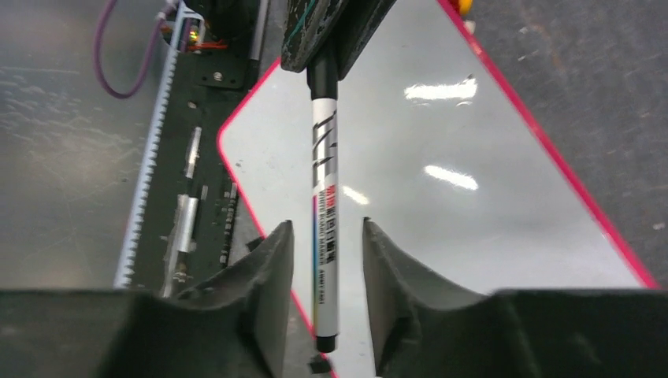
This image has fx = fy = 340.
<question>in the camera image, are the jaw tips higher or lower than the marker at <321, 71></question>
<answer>Lower</answer>
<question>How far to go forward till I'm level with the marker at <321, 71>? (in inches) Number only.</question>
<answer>1.4</answer>
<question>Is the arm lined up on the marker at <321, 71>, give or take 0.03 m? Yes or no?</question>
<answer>No</answer>
